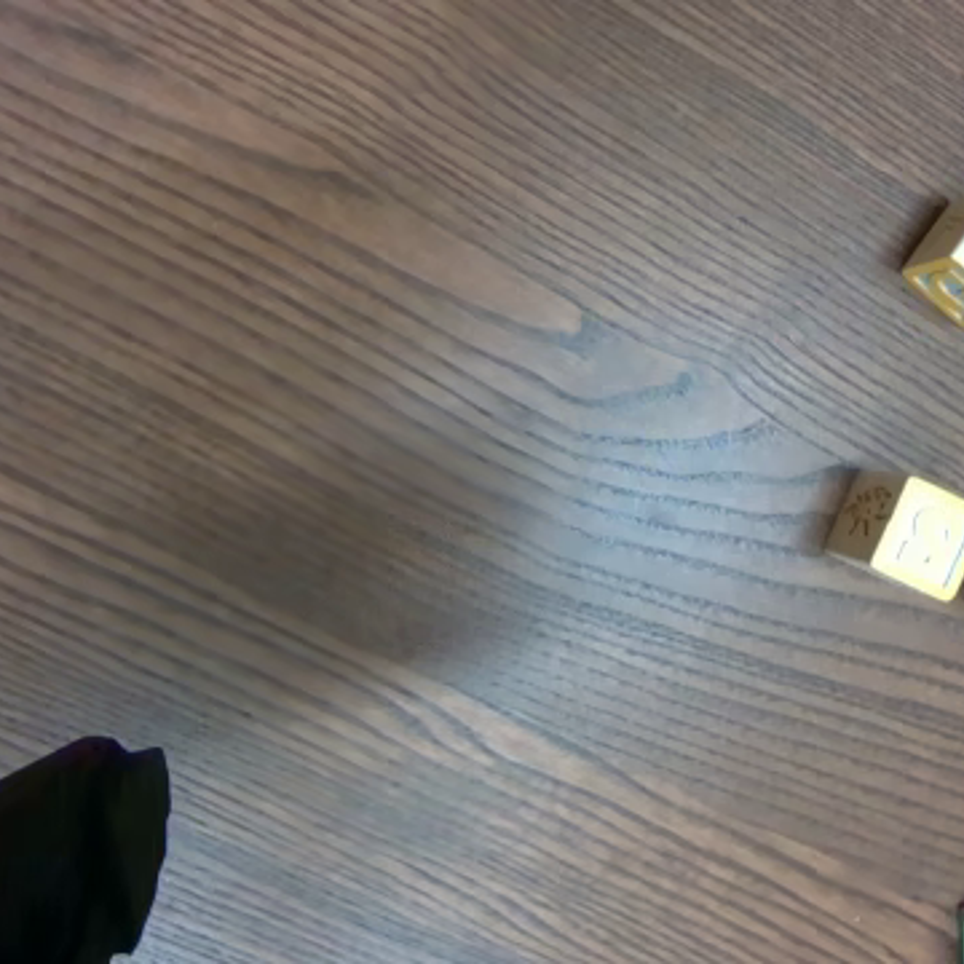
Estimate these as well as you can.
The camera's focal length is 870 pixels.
I need to move sideways to line up with the yellow cube at (909,531), and the move is 10.4 centimetres to the right.
Relative to the camera, the yellow cube at (909,531) sits at a depth of 26.1 centimetres.
